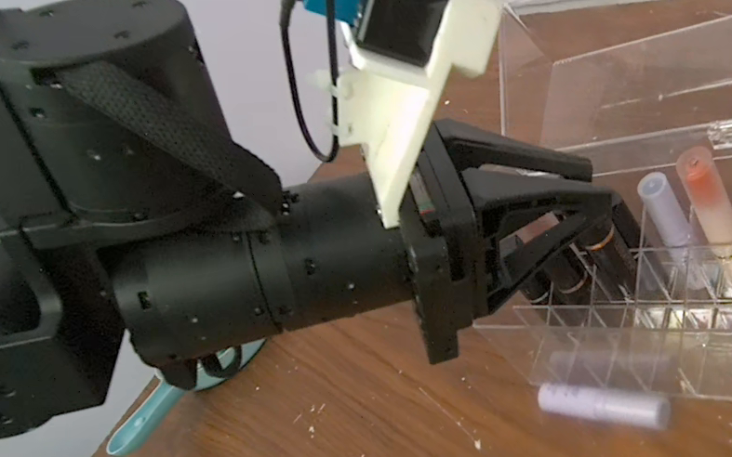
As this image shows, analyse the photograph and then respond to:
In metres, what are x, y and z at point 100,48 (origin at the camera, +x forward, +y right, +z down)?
(0.217, -0.073, -0.048)

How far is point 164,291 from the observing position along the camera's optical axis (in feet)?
0.856

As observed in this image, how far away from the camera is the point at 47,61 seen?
0.213 m

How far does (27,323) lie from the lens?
25.3 cm

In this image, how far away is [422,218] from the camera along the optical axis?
25.2 cm

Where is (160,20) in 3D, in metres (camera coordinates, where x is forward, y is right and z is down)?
(0.233, -0.061, -0.061)

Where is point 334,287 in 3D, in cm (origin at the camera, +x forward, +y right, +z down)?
(26.6, -1.0, 2.3)

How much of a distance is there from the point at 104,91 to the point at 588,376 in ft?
0.890

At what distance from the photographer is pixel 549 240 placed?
0.295 m

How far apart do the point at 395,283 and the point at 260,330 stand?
56 millimetres

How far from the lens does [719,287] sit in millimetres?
310

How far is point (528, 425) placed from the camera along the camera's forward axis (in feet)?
1.245

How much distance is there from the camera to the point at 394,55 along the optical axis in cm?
22.5

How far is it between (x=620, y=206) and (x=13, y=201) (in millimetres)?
254

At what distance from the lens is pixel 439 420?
1.424ft

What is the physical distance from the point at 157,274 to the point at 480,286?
0.123 meters
